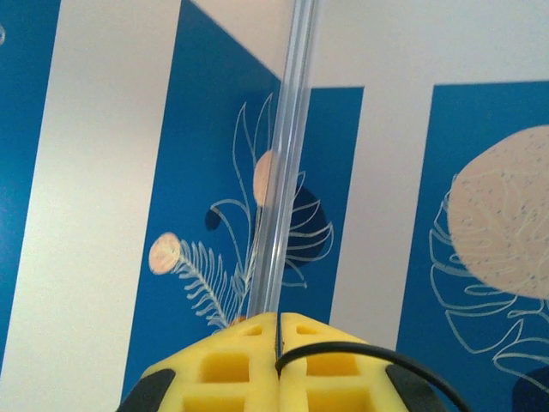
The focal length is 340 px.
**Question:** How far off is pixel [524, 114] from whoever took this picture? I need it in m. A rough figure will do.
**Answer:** 0.47

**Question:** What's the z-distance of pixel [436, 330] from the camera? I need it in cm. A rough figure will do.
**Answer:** 50

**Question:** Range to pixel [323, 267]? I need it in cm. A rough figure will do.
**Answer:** 58

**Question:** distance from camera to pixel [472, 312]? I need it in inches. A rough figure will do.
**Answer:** 19

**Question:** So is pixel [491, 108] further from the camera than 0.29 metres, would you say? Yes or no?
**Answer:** yes

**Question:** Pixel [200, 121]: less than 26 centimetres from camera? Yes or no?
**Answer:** no

